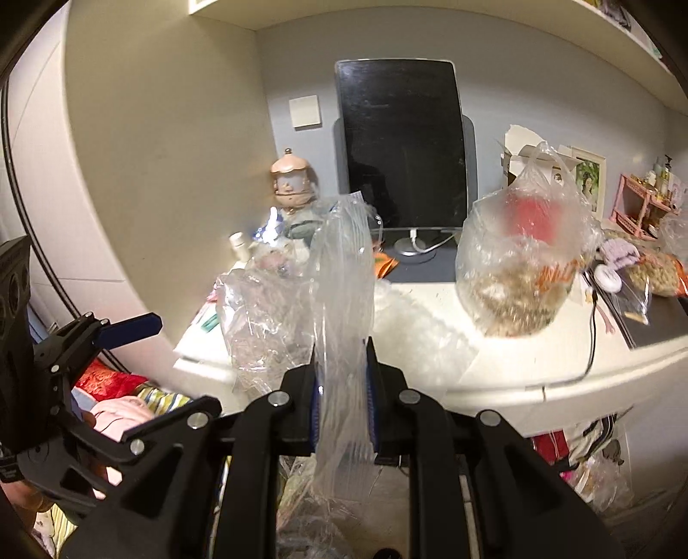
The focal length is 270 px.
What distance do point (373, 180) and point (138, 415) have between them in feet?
2.62

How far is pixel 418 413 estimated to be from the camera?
0.229ft

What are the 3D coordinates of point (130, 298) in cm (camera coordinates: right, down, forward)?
(-41.7, 2.8, 39.8)

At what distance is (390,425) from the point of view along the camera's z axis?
0.07 metres

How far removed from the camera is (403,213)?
17.25 inches

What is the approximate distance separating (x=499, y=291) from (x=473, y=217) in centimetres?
12.5

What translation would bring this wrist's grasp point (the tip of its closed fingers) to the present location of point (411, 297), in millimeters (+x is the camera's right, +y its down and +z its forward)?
(111, -16, 284)

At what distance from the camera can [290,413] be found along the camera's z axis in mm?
73

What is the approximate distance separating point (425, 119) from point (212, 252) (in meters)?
0.47

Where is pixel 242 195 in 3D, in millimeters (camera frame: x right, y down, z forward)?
(-237, -213, 575)

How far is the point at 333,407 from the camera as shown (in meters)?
0.11

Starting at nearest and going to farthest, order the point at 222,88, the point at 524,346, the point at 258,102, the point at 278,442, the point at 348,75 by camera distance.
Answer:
the point at 278,442 → the point at 524,346 → the point at 348,75 → the point at 222,88 → the point at 258,102

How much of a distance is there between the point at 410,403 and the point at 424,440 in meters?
0.02

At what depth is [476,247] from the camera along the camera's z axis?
0.37 meters

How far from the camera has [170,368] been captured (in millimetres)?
572

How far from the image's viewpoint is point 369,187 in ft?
1.41

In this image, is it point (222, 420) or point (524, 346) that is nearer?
point (222, 420)

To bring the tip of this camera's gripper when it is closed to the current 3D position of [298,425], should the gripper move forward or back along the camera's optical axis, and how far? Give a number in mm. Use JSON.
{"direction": "back", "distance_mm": 61}

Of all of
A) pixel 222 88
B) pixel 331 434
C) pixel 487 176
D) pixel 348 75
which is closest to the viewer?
pixel 331 434

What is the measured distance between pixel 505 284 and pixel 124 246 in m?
0.56

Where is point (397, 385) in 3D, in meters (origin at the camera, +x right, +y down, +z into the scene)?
(0.020, 0.036, 0.088)

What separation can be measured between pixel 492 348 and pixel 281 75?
32.11 inches

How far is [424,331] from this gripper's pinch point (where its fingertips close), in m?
0.26

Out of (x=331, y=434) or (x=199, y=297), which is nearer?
(x=331, y=434)

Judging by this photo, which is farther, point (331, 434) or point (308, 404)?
point (331, 434)

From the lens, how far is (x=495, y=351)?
30.8 cm

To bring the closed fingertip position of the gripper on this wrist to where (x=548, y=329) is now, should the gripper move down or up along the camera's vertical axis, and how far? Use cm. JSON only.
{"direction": "down", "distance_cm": 3.3}
